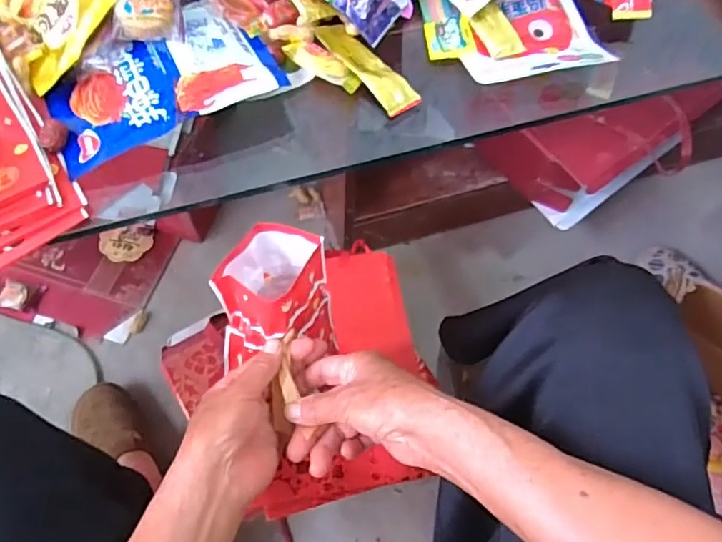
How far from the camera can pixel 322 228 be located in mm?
937

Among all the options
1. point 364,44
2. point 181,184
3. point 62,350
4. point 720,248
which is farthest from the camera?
point 720,248

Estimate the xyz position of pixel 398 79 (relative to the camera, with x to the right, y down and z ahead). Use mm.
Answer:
(31, -156, 443)

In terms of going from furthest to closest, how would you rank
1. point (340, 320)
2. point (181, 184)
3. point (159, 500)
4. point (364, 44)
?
1. point (181, 184)
2. point (340, 320)
3. point (364, 44)
4. point (159, 500)

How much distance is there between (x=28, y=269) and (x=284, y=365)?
25.29 inches

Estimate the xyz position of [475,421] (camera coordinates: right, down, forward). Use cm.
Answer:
(7.0, 9.1, 32.9)

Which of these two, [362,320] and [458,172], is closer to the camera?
[362,320]

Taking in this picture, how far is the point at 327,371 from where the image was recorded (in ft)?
1.407

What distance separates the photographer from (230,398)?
378mm

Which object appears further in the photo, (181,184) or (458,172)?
(458,172)

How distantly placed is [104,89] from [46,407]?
57.5cm

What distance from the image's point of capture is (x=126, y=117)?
15.79 inches

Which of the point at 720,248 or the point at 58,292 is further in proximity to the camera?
the point at 720,248

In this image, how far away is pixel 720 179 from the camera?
3.361 feet

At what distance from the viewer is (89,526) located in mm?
355

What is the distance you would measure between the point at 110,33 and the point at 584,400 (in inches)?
16.81

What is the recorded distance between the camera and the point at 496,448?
317 mm

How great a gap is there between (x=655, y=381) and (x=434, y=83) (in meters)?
0.297

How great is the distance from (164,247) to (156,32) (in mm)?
540

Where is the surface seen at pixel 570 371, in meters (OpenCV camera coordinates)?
(0.133, 0.064, 0.343)

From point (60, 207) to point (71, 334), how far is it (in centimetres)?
53.7

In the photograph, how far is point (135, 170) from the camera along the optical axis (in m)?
0.707

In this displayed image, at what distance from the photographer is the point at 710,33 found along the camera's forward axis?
536 mm
